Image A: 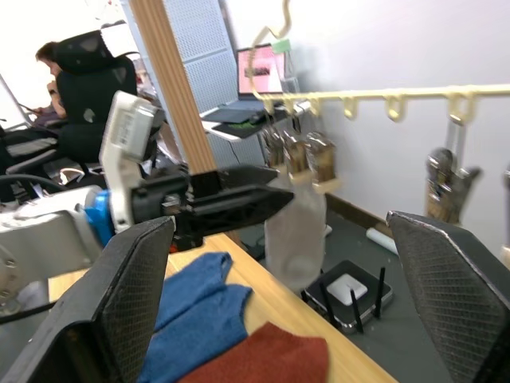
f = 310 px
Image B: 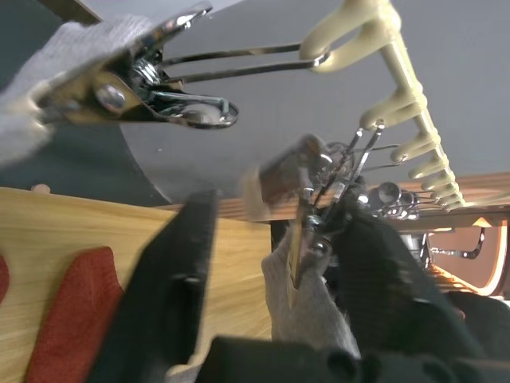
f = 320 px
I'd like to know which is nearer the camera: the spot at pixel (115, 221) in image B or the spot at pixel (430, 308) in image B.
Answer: the spot at pixel (430, 308) in image B
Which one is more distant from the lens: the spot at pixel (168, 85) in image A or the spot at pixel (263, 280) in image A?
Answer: I think the spot at pixel (168, 85) in image A.
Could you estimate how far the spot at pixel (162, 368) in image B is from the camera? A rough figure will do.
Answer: 6 cm or so.
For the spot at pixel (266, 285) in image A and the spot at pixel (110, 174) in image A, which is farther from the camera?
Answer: Farther: the spot at pixel (266, 285) in image A
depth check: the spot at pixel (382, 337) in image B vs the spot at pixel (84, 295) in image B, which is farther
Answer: My answer is the spot at pixel (84, 295) in image B.
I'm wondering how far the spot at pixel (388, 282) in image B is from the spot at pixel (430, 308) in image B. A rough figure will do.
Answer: About 1 cm, straight-line.
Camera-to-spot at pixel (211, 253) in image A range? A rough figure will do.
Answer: Looks like 51 cm.
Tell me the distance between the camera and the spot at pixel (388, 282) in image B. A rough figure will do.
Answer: 7 cm from the camera.
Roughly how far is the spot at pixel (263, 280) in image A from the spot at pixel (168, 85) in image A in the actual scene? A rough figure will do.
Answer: It comes to 35 cm.
